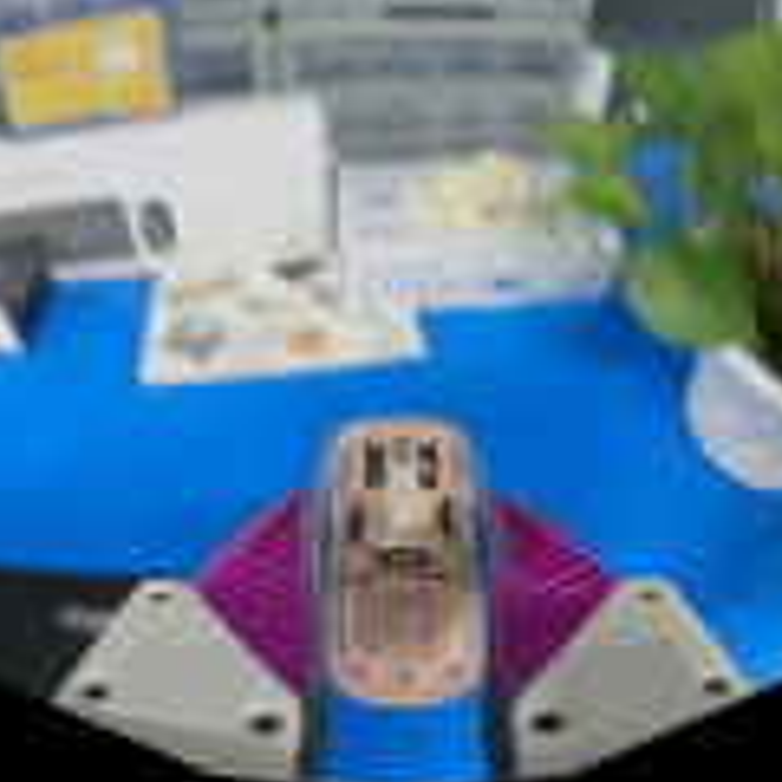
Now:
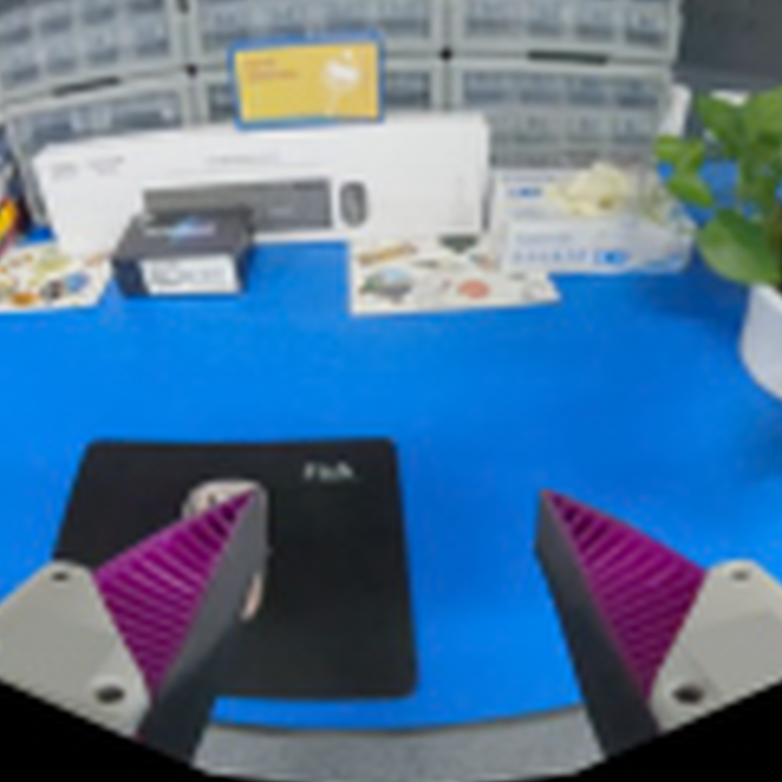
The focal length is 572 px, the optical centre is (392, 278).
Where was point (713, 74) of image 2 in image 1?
[641, 37]
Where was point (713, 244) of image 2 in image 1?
[648, 286]
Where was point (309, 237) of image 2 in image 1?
[112, 270]
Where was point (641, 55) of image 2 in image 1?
[543, 7]
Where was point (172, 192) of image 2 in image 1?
out of view
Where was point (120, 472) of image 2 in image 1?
out of view
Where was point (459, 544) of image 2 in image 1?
hidden
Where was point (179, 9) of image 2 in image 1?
out of view
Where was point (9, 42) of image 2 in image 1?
out of view
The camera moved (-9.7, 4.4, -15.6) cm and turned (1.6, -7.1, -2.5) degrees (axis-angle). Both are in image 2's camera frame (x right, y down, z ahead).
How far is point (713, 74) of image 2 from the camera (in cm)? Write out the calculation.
Match in image 1: (641, 37)
Lens distortion: too large to triangulate
Depth by eye ≈ 77.1 cm
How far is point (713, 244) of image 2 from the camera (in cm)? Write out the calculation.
Match in image 1: (648, 286)
Lens distortion: too large to triangulate
Depth by eye ≈ 39.9 cm
